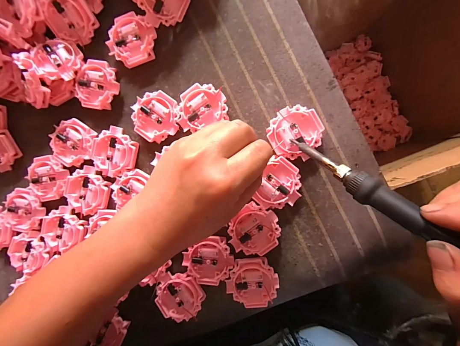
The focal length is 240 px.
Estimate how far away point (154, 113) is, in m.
0.257
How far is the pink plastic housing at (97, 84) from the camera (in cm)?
27.3
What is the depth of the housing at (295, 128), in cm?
24.3
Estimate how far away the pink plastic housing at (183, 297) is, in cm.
26.5
